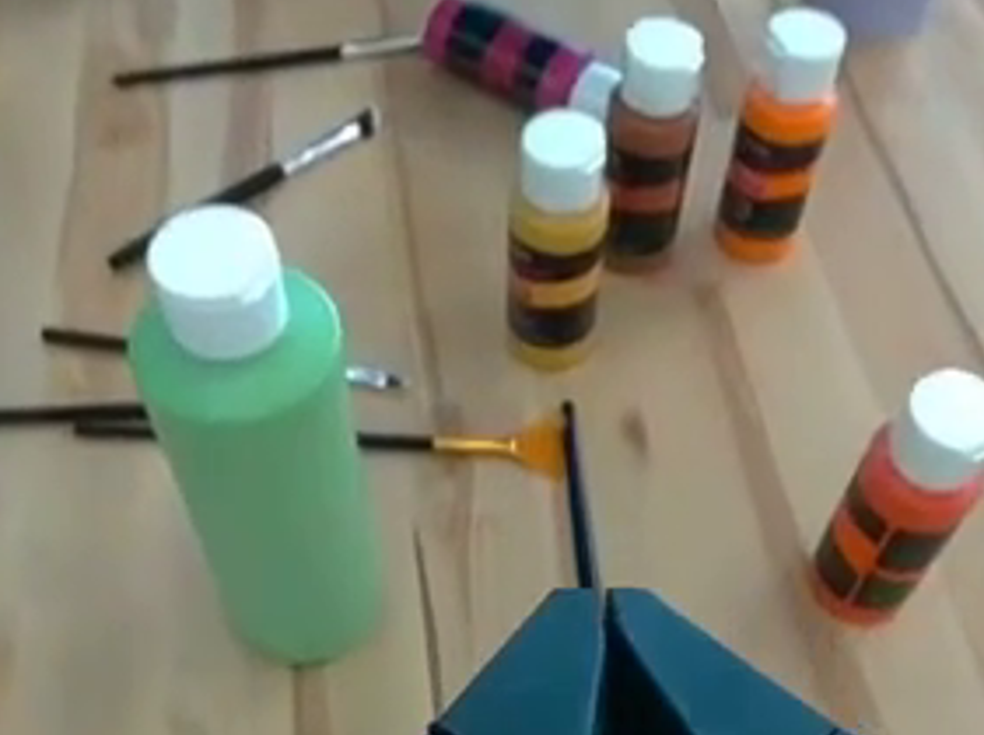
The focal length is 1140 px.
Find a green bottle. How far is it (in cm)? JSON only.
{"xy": [236, 334], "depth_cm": 24.8}
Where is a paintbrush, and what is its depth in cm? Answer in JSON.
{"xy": [355, 131], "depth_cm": 50.1}
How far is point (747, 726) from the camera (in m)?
0.077
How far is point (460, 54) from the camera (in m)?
0.504
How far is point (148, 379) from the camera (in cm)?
25.8
